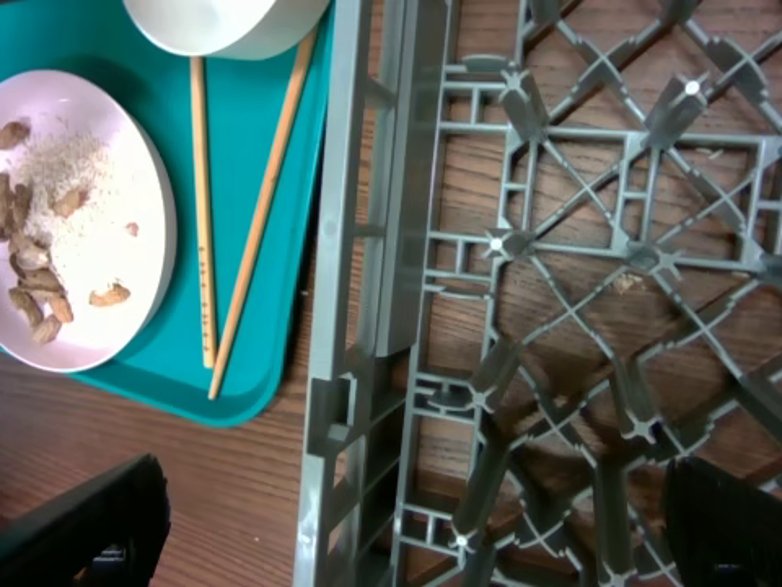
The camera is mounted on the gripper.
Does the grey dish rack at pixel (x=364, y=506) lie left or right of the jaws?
Left.
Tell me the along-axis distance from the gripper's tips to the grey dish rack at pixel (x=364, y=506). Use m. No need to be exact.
~0.11 metres.
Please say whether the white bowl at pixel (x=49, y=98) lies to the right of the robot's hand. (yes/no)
No.
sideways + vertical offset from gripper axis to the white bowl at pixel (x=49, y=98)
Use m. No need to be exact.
0.24 metres to the left / 0.04 metres up.
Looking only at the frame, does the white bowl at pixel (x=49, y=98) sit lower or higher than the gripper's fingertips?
Higher.
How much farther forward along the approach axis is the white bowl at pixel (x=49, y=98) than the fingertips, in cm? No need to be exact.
~28 centimetres.
